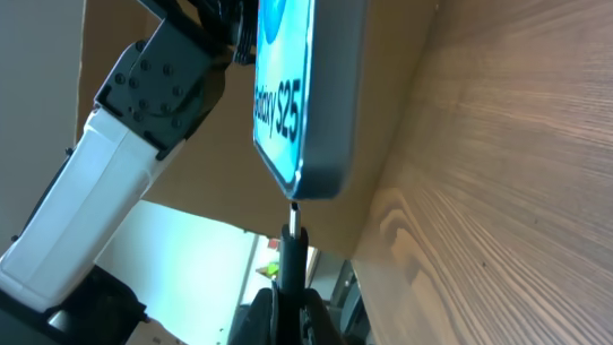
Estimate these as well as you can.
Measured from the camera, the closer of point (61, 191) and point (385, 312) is point (61, 191).
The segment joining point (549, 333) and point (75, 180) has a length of 38.5 centimetres.
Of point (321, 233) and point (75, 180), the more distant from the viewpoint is point (321, 233).
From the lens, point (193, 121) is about 26.3 centimetres away.
